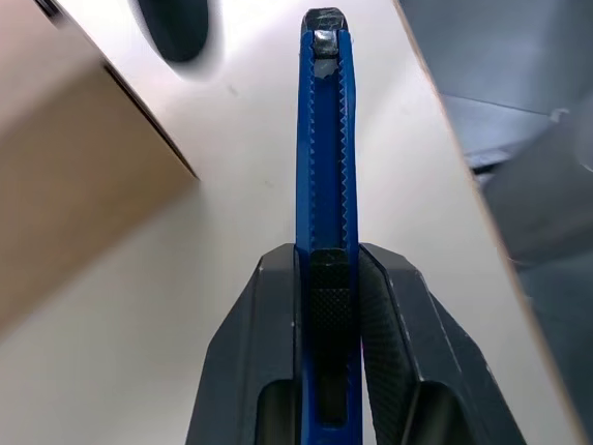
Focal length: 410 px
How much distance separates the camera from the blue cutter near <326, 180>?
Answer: 9.7cm
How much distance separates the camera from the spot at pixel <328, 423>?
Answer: 8.3cm
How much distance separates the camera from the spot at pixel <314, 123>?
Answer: 10.3cm
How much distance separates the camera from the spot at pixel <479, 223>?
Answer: 15.3cm
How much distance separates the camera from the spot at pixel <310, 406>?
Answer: 8.3cm
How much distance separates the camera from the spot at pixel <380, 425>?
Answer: 7.0cm
